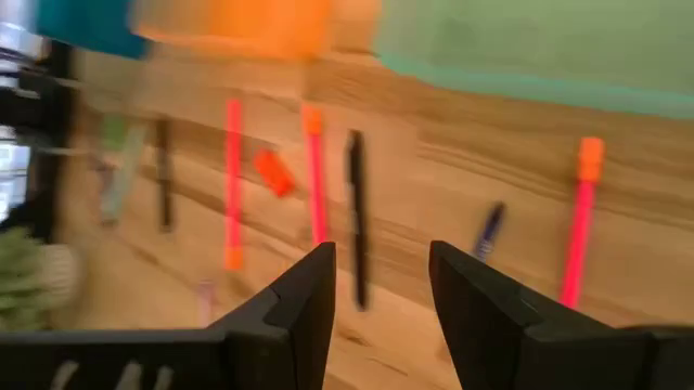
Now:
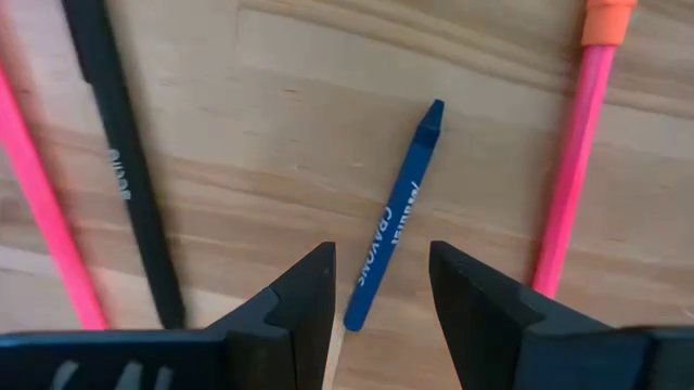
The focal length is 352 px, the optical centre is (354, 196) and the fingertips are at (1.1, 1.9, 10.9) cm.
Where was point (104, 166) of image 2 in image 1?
[346, 218]
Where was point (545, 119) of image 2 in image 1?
[559, 214]
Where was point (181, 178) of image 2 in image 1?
[381, 229]
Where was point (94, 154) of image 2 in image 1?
[343, 213]
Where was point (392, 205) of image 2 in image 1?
[476, 252]
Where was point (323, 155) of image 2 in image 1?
[445, 224]
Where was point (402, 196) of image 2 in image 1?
[479, 247]
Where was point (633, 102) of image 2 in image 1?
[610, 208]
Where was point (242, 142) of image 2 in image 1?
[409, 214]
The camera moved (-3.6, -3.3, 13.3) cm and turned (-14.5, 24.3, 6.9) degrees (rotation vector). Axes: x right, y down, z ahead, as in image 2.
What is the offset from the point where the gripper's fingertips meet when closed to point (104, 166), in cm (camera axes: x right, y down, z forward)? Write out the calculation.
In image 1: (346, 218)
Lens distortion: small
Corrected for the turn = (346, 218) rotated by (14.5, -24.3, -6.9) degrees = (181, 135)
Shift in x = 181 − 104 = 77 px
Pixels from centre = 181 − 354 = -173 px
Depth = (focal length × move right − pixels from centre × move ahead) ÷ shift = (352 × (-3.6) − (-173) × 13.3) ÷ 77 = (-1267.2 − (-2300.9)) ÷ 77 = 1033.7 ÷ 77 = 13.4 cm
Right of the camera = (x − centre x) × depth ÷ focal length = (104 − 354) × 13.4 ÷ 352 = -9.5 cm
Down from the camera = (y − centre y) × depth ÷ focal length = (166 − 196) × 13.4 ÷ 352 = -1.1 cm
Offset = (right, down, depth) − fingertips = (-9.5, -1.1, 13.4) − (1.1, 1.9, 10.9) = (-10.6, -3.0, 2.5) cm
Is that point where the fingertips would close? no
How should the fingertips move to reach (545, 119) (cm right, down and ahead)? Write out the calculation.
In image 1: (559, 214)
Lens distortion: small
Corrected for the turn = (559, 214) rotated by (14.5, -24.3, -6.9) degrees = (388, 113)
Shift in x = 388 − 545 = -157 px
Pixels from centre = 388 − 354 = 34 px
Depth = (focal length × move right − pixels from centre × move ahead) ÷ shift = (352 × (-3.6) − 34 × 13.3) ÷ (-157) = (-1267.2 − 452.2) ÷ (-157) = -1719.4 ÷ (-157) = 11.0 cm
Right of the camera = (x − centre x) × depth ÷ focal length = (545 − 354) × 11.0 ÷ 352 = 6.0 cm
Down from the camera = (y − centre y) × depth ÷ focal length = (119 − 196) × 11.0 ÷ 352 = -2.4 cm
Offset = (right, down, depth) − fingertips = (6.0, -2.4, 11.0) − (1.1, 1.9, 10.9) = (4.9, -4.3, 0.1) cm
Is that point where the fingertips would close? no
